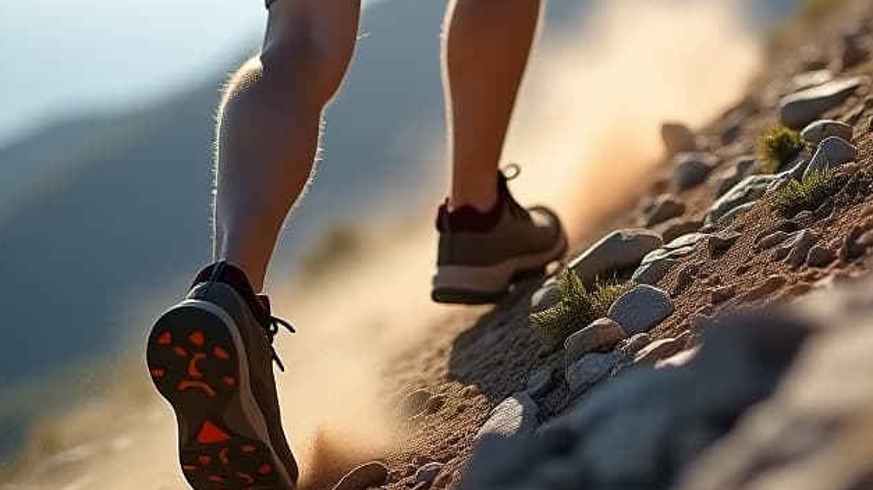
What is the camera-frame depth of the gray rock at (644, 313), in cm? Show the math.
Edge pixels: (620, 328), (666, 292)
Physical size across the view ≈ 13.3 cm
Apparent size = √((666 - 620)² + (328 - 292)²) = 58 px
Focal length ≈ 1320 px
Distance from the camera = focal length × physical size / apparent size = 1320 × 13.3 / 58 = 302.7 cm
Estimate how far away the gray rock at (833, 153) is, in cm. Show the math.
Edge pixels: (809, 163), (856, 148)
Physical size across the view ≈ 12.4 cm
Apparent size = √((856 - 809)² + (163 - 148)²) = 49 px
Distance from the camera = focal length × physical size / apparent size = 1320 × 12.4 / 49 = 334.0 cm
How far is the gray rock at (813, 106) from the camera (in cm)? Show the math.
Edge pixels: (777, 116), (861, 85)
Physical size across the view ≈ 27.7 cm
Apparent size = √((861 - 777)² + (116 - 85)²) = 90 px
Distance from the camera = focal length × physical size / apparent size = 1320 × 27.7 / 90 = 406.3 cm
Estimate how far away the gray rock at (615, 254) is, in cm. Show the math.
Edge pixels: (578, 277), (654, 232)
Physical size across the view ≈ 24.1 cm
Apparent size = √((654 - 578)² + (277 - 232)²) = 88 px
Distance from the camera = focal length × physical size / apparent size = 1320 × 24.1 / 88 = 361.5 cm
